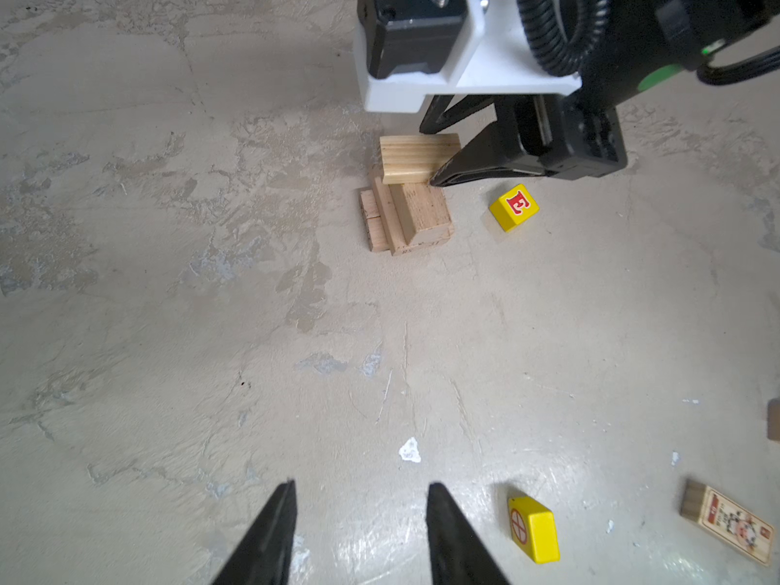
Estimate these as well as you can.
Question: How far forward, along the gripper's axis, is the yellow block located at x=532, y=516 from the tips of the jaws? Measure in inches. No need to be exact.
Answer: 3

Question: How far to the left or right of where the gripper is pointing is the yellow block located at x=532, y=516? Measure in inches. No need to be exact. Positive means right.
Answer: +5

